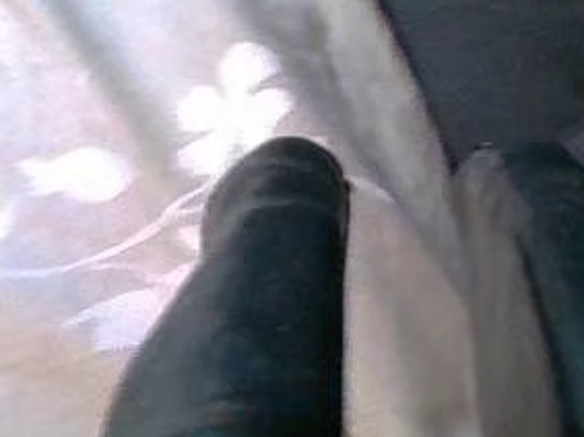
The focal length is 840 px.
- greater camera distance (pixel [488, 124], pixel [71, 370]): Pixel [488, 124].
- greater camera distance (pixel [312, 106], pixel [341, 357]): Pixel [312, 106].
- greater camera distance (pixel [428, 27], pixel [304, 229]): Pixel [428, 27].
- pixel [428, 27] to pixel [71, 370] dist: 17.6 cm.
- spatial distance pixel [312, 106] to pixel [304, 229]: 20.3 cm.
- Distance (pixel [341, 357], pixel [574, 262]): 2.1 cm.
